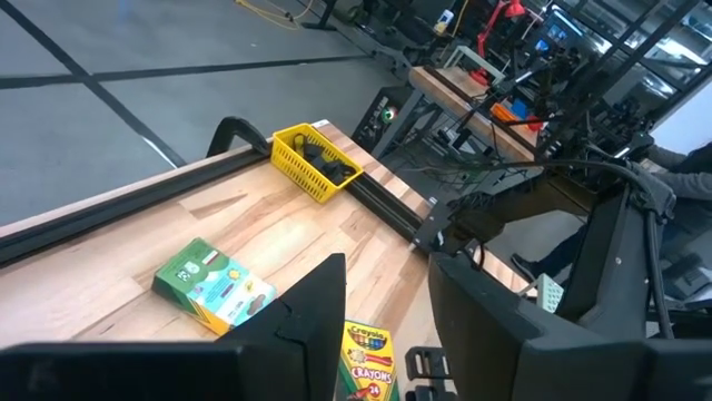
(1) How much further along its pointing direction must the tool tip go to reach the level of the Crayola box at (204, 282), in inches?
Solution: Around 9.8 in
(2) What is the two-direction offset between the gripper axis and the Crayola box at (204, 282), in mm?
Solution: 183 mm to the left, 163 mm down
